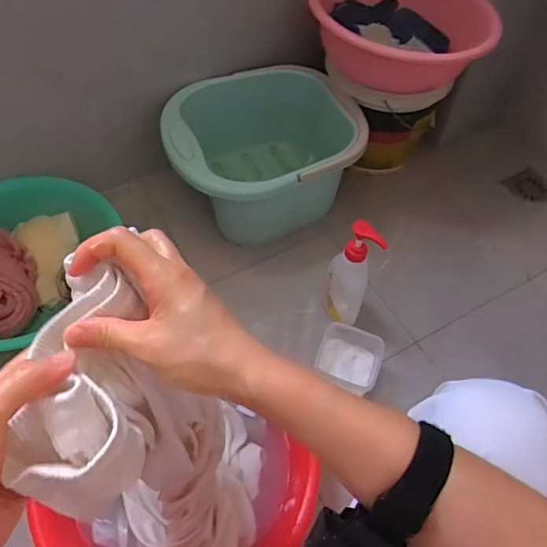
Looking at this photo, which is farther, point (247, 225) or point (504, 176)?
point (504, 176)

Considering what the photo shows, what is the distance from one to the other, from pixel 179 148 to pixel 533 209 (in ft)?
2.606

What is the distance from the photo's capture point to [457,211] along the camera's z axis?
3.478 feet

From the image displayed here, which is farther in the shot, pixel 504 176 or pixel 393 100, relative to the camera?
pixel 504 176

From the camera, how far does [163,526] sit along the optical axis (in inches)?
25.59

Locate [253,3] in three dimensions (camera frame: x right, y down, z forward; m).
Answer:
(-0.038, -0.509, 0.907)

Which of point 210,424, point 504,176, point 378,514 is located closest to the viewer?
point 378,514

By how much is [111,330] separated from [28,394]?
2.46 inches

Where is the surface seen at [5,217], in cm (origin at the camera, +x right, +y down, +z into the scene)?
(-48.9, -10.3, 88.0)

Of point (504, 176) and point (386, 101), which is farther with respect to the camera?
point (504, 176)

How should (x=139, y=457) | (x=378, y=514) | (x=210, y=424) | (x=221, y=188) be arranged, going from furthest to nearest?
(x=221, y=188), (x=210, y=424), (x=139, y=457), (x=378, y=514)

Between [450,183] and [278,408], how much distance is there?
0.928 metres

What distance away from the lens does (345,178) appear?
3.685 ft

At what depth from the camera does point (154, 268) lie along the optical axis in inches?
12.60

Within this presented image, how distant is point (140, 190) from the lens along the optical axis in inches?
42.88

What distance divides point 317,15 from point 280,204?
36.0cm

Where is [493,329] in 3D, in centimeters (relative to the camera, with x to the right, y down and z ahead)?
(41.9, 10.7, 91.8)

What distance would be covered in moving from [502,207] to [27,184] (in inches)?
38.92

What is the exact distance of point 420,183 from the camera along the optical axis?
106.3cm

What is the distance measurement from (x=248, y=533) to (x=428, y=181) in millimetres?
794

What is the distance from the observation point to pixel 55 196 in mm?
908

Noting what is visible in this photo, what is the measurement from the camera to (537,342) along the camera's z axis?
87.2 cm

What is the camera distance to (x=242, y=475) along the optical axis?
0.691 m
